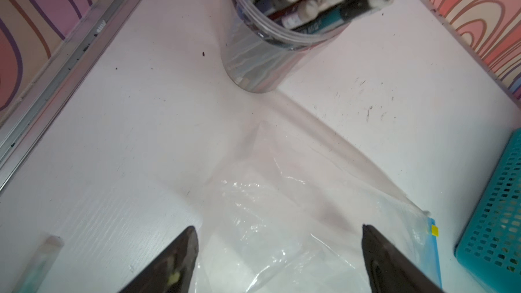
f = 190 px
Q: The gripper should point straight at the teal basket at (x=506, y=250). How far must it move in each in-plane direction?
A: Right by 33.2 centimeters, down by 18.8 centimeters.
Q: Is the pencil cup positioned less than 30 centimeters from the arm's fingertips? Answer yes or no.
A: Yes.
